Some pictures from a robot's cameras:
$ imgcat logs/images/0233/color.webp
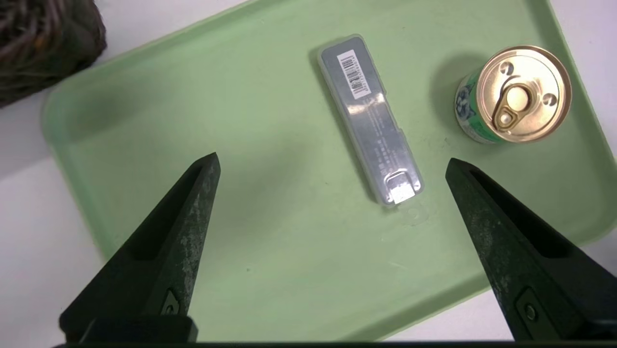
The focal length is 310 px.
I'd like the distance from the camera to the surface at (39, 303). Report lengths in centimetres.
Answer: 23.3
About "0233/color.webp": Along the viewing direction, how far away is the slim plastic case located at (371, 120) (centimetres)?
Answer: 22.5
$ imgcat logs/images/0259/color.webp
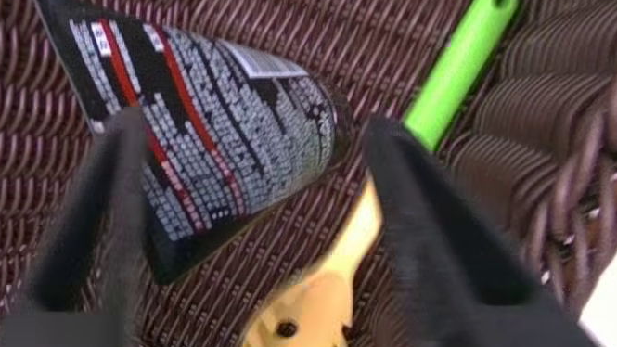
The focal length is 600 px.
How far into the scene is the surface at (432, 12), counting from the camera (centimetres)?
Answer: 23.1
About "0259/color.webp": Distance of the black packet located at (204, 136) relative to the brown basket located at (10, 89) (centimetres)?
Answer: 10.0
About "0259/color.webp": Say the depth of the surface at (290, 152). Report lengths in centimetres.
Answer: 17.8
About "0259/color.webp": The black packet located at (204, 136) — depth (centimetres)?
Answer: 15.2
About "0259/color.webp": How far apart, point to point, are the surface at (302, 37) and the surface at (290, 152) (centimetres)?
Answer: 8.6
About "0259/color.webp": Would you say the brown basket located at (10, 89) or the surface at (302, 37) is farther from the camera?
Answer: surface at (302, 37)
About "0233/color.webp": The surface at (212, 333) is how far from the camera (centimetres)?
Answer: 23.6
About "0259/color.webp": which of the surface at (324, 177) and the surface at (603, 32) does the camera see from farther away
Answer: surface at (324, 177)
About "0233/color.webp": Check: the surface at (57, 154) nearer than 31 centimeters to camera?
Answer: Yes
